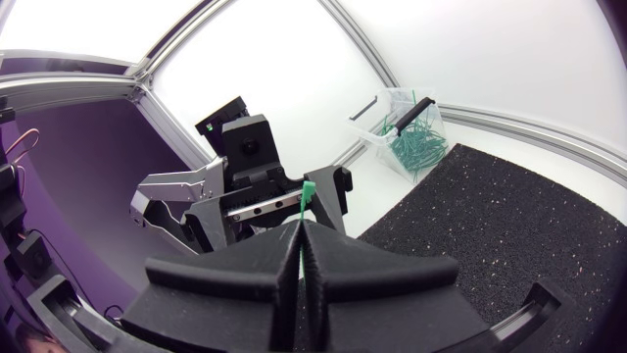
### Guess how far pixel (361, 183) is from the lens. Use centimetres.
about 68.1 centimetres

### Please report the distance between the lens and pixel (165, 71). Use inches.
about 25.5 inches

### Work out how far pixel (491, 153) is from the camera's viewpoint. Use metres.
about 0.374 metres

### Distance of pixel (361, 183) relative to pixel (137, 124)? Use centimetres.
about 193.6 centimetres

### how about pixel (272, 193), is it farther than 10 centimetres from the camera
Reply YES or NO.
YES

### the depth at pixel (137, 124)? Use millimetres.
about 1564 millimetres

